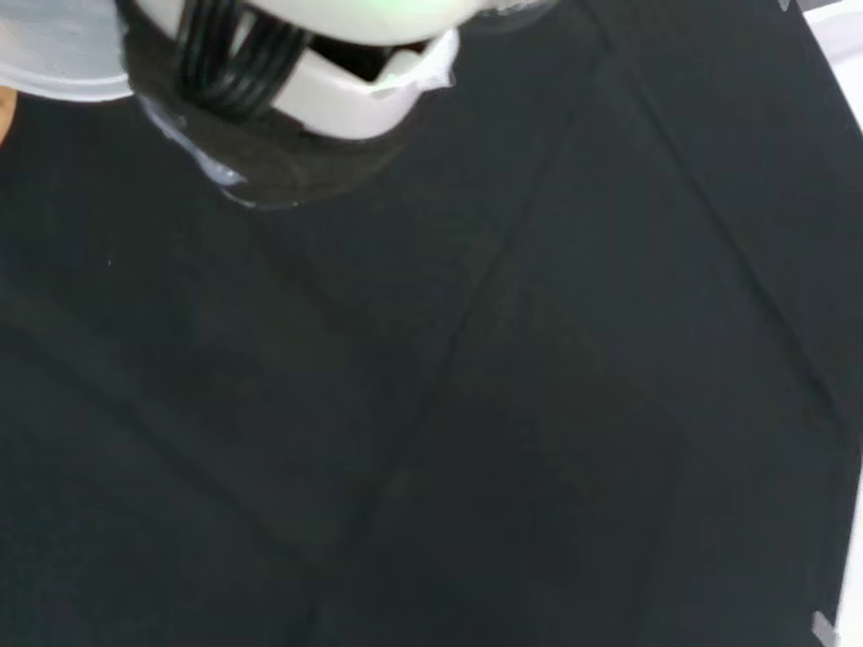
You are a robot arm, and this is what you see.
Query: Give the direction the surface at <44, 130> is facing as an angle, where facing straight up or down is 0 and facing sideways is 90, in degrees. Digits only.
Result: 0
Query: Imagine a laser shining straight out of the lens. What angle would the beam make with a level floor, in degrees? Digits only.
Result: 46
